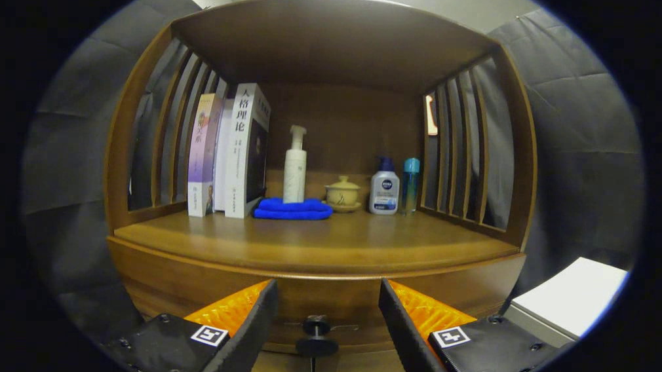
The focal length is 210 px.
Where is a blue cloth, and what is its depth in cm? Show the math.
Pixel: (273, 210)
Edge pixels: (257, 208), (332, 209)
Size in pixels = √((332 − 257)² + (209 − 208)²) = 75 px
Physical size ≈ 12.7 cm
Depth = focal length × physical size ÷ size in pixels = 210 × 12.7 ÷ 75 = 35.6 cm
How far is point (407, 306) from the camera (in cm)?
10.8
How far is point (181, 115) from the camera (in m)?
0.282
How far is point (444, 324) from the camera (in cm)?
8.0
